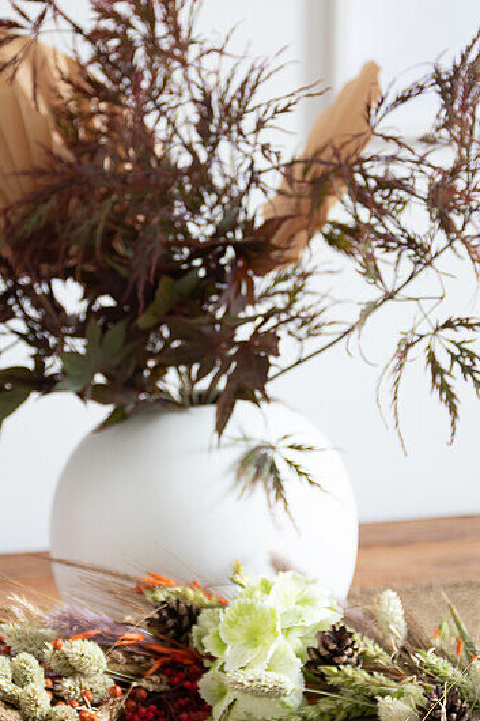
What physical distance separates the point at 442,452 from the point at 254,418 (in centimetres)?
98

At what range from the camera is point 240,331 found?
105 cm

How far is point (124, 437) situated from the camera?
0.97 metres

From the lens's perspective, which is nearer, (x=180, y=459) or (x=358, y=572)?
(x=180, y=459)

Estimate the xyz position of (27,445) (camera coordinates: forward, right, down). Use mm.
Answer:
(1735, -271, 109)

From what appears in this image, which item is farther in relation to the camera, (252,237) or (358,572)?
(358,572)

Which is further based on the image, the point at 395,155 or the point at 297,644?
the point at 395,155

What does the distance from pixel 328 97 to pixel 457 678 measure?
1197 mm

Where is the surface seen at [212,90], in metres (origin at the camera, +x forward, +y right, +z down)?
(0.94, -0.02, -0.18)

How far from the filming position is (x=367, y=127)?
95 centimetres

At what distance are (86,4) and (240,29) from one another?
19cm

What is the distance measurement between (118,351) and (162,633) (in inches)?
9.3

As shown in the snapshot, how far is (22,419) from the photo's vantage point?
1723 mm

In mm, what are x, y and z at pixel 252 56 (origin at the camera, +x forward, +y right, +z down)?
(1723, 15, -379)

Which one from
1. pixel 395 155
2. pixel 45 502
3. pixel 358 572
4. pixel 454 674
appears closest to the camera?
pixel 454 674

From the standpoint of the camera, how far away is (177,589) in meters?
0.81

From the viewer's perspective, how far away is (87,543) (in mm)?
971

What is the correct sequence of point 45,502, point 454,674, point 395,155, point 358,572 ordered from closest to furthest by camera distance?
point 454,674 → point 395,155 → point 358,572 → point 45,502

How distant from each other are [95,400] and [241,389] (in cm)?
10

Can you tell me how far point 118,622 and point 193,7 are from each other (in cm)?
41

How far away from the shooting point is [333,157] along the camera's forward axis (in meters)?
0.93

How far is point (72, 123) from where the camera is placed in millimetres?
956

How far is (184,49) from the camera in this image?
91cm
